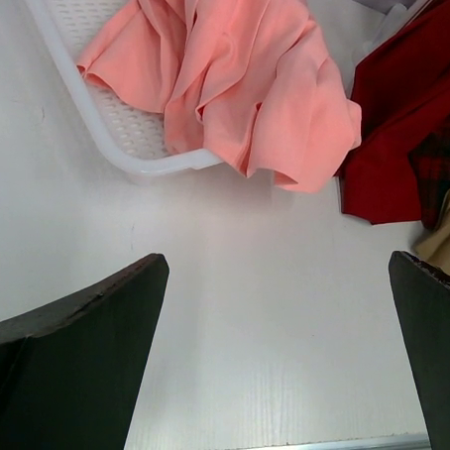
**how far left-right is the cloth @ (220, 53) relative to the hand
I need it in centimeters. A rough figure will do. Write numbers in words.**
Left: six centimetres.

